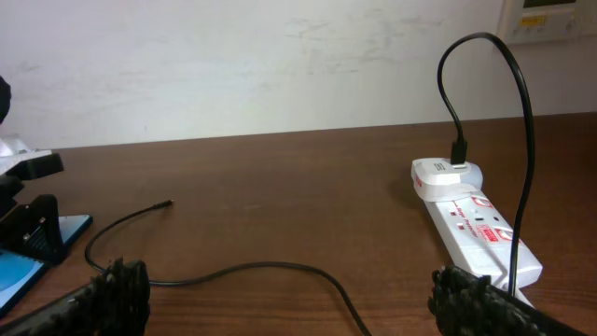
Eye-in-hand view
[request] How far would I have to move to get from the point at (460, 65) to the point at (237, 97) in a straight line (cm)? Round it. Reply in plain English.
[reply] It comes to 42 cm.
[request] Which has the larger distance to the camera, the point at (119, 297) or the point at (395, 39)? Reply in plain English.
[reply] I'd go with the point at (395, 39).
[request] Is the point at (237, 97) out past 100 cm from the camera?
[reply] No.
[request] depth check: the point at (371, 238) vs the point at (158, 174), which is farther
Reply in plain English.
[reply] I'd go with the point at (158, 174).
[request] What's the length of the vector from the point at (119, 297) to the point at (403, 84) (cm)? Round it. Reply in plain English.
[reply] Best guess: 58 cm.
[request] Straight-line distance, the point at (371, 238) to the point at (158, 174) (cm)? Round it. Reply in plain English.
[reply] Straight line: 38 cm.
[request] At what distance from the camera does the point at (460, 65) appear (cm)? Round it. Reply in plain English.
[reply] 55 cm from the camera.
